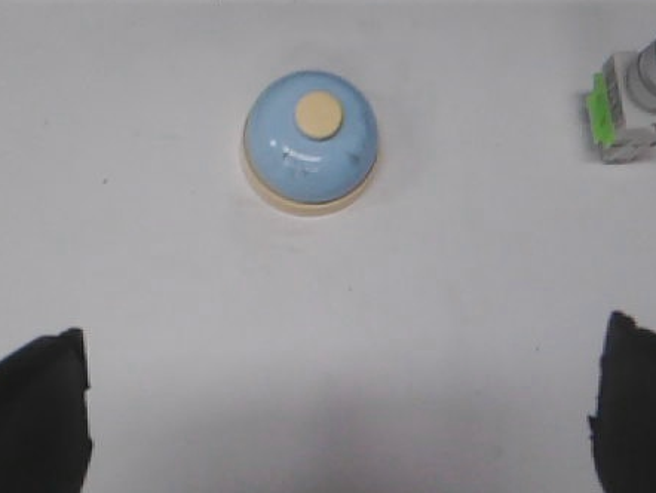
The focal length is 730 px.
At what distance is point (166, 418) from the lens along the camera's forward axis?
0.302 m

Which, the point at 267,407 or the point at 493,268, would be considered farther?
the point at 493,268

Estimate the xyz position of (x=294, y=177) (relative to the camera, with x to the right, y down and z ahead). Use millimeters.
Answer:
(-14, -29, 307)

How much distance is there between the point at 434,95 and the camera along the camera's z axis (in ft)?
1.167

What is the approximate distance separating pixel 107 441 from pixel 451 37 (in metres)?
0.247

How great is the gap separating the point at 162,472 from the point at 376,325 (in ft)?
0.347

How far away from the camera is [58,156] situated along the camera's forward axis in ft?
1.066

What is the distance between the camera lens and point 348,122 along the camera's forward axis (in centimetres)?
30.7

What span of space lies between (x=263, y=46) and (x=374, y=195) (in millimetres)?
92

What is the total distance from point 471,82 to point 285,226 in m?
0.120

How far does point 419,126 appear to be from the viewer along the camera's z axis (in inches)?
13.80

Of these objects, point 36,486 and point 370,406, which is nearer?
point 36,486

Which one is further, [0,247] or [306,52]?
[306,52]

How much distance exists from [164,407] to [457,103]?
196mm

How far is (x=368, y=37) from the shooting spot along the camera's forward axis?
0.360 metres

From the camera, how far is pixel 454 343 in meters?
0.324

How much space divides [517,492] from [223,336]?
0.139 m

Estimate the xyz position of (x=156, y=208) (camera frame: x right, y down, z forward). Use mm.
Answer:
(-76, -17, 324)

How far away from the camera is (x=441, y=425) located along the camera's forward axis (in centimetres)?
31.4

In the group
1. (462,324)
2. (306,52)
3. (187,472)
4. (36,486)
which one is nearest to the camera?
(36,486)

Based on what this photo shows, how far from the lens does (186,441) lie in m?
0.301

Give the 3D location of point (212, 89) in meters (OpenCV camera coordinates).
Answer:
(-0.054, -0.074, 0.343)

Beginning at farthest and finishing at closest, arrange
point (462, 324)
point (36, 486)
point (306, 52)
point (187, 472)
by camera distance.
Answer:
point (306, 52) → point (462, 324) → point (187, 472) → point (36, 486)
